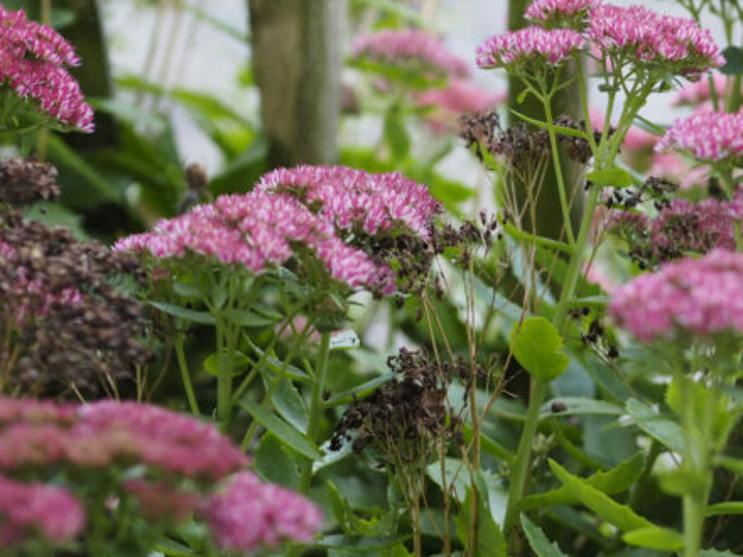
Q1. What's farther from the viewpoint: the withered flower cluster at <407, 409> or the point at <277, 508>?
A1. the withered flower cluster at <407, 409>

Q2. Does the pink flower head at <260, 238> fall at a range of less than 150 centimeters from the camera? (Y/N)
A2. Y

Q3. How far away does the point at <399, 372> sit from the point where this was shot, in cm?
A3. 69.2 centimeters

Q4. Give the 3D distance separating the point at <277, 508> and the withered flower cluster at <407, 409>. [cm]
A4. 13.9 centimeters

